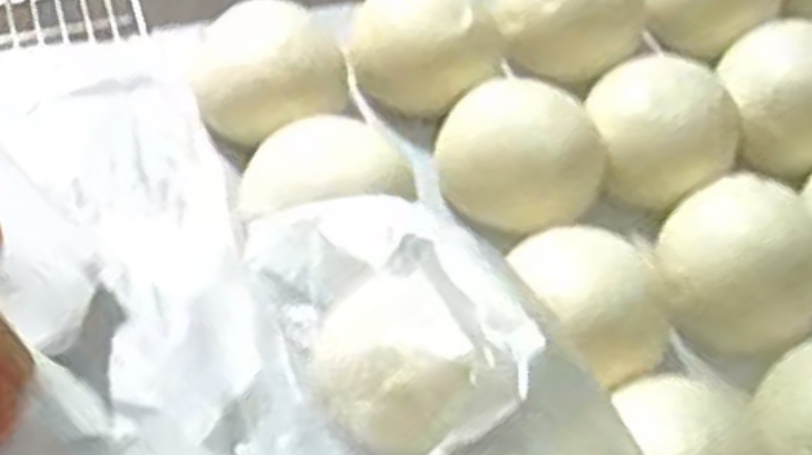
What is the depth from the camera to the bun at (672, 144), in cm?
59.6
